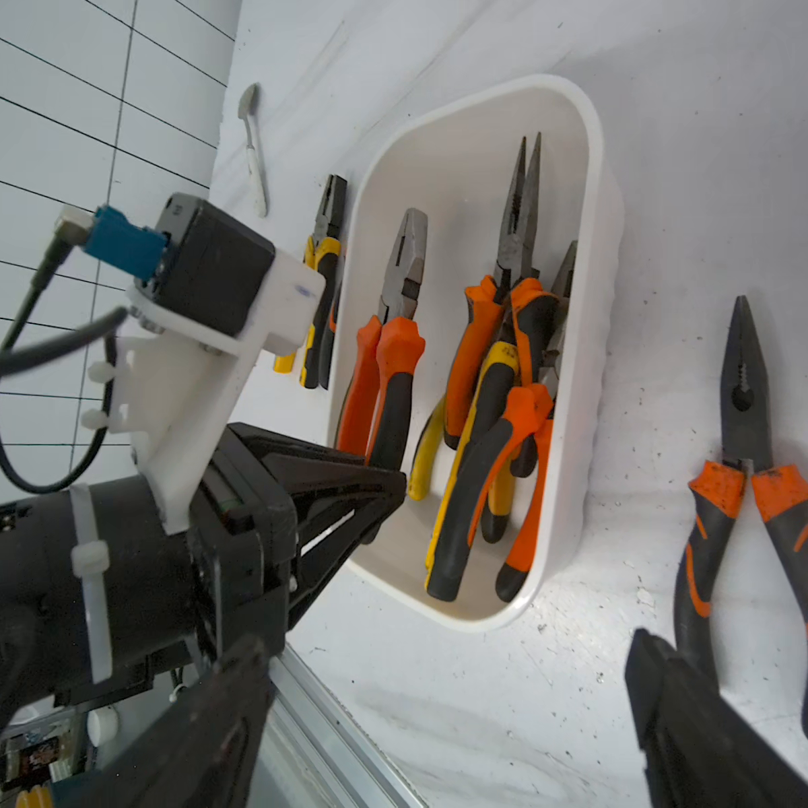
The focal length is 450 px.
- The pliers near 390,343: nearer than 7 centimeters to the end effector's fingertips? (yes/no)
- No.
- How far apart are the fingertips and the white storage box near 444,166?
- That's about 26.2 centimeters.
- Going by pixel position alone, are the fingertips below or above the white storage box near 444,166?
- In the frame, the fingertips are below the white storage box near 444,166.
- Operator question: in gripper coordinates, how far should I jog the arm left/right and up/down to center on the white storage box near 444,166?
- Move 0.6 centimeters left and 8.6 centimeters up.
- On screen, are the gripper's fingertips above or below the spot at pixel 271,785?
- The gripper's fingertips appear above the spot at pixel 271,785 in the photo.
